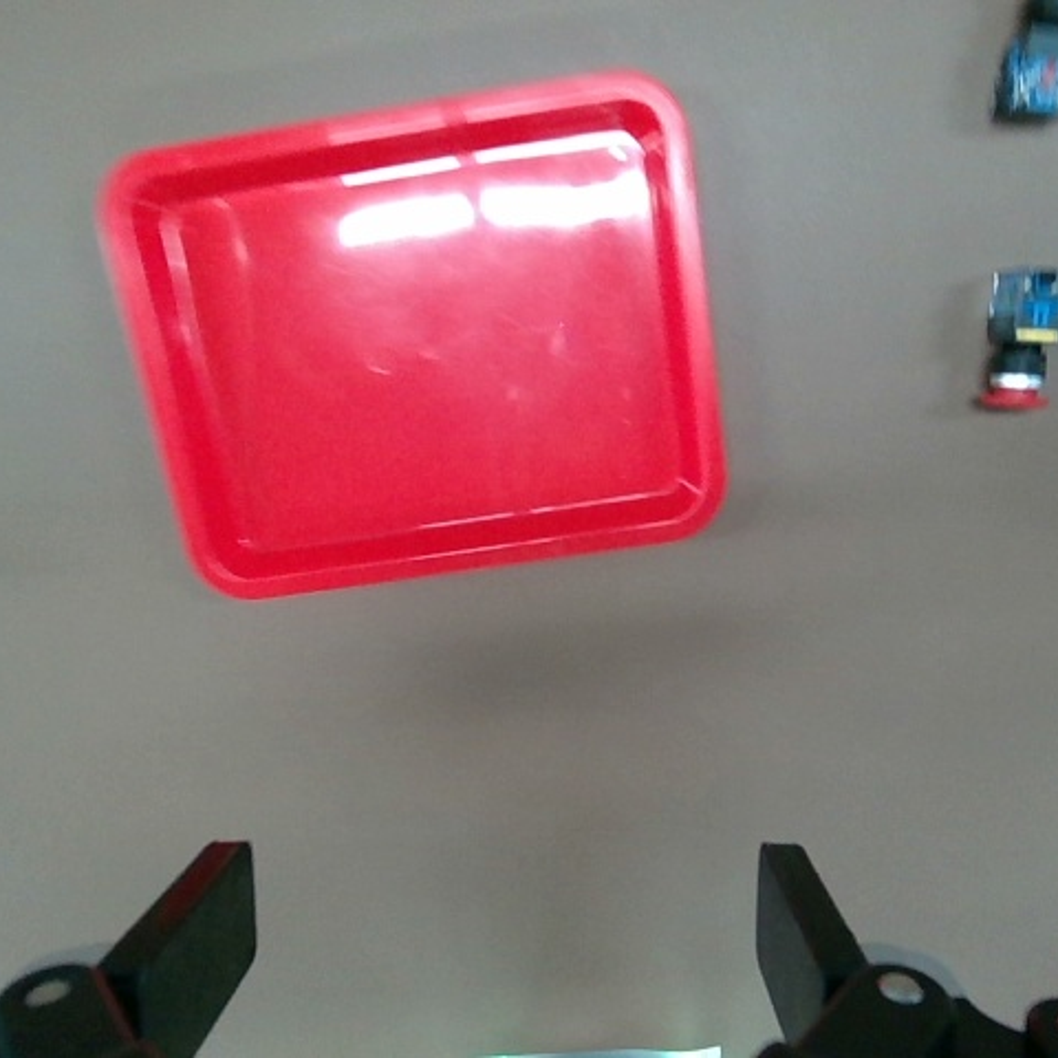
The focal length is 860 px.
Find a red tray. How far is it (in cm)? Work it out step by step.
Position in the image: (419, 331)
Opposite edges: (143, 377), (704, 297)
Span in pixels = √((704 − 143)² + (377 − 297)²) = 567 px
Actual span ≈ 32.7 cm
Depth = focal length × actual span ÷ span in pixels = 860 × 32.7 ÷ 567 = 49.6 cm
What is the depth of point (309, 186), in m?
0.494
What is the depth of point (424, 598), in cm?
55.5
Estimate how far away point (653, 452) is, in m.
0.528
